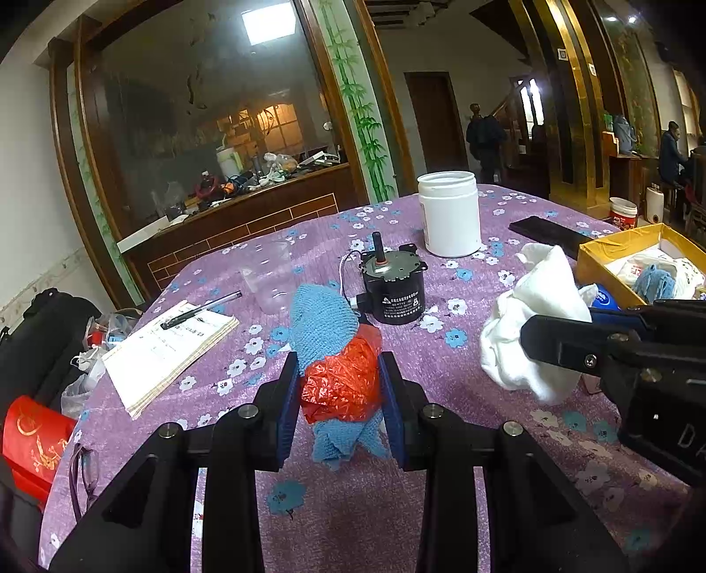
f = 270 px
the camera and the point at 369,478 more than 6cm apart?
Yes
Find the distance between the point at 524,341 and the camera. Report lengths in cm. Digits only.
9.6
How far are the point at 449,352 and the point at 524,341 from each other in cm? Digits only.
12.2
